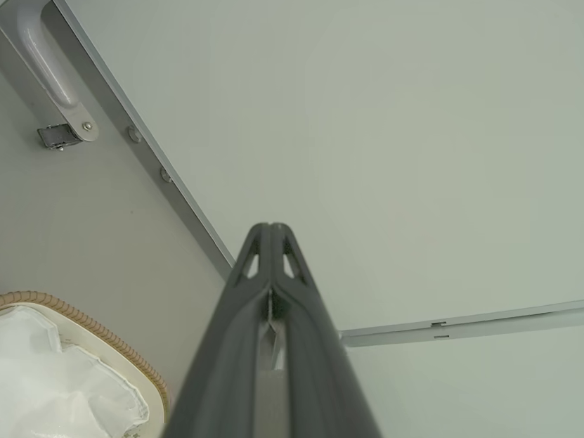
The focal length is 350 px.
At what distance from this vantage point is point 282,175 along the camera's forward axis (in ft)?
2.151

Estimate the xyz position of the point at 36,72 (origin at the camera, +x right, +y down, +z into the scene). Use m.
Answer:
(-0.357, -0.207, 0.440)

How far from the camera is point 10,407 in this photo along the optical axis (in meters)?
0.345

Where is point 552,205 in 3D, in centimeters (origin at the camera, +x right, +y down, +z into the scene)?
(45.0, -2.3, 62.2)

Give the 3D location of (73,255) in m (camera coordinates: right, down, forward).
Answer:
(-0.346, 0.058, 0.515)

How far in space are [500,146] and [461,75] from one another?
13.9cm

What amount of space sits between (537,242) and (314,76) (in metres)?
0.520

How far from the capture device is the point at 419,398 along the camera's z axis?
1.059 metres

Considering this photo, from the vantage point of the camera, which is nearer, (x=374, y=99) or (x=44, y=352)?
(x=44, y=352)

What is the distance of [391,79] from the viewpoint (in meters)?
0.529

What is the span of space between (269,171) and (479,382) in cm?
83.4

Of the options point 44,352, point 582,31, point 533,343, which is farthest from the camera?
point 533,343

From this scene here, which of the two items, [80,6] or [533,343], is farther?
[533,343]

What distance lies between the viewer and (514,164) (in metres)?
0.584

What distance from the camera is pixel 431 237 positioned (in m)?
0.701

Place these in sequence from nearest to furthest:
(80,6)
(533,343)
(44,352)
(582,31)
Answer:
(44,352)
(582,31)
(80,6)
(533,343)

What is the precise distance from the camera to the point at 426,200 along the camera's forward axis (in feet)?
2.135

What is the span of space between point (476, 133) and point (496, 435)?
1.063 m

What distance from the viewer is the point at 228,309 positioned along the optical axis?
0.074 metres

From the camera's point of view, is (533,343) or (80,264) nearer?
(80,264)

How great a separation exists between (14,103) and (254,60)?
37.5cm

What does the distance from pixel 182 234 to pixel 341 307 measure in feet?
1.390

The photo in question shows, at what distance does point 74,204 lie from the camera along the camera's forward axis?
53.9cm
